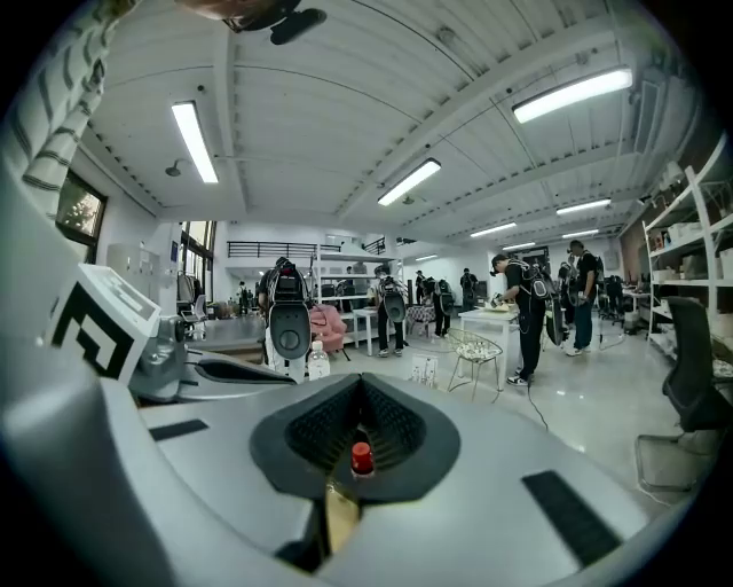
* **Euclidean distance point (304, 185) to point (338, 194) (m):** 0.65
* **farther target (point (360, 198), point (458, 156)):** point (360, 198)
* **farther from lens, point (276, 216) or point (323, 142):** point (276, 216)
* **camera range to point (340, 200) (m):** 3.09
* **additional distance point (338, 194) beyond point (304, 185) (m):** 0.39
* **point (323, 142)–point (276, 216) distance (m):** 1.97
